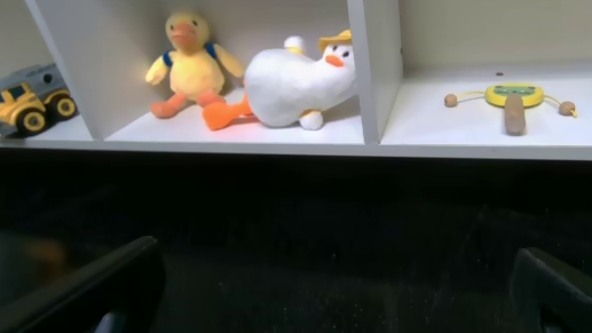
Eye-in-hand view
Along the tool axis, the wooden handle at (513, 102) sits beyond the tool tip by twenty-four centimetres.
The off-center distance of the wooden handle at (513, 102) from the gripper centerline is fifteen centimetres right.
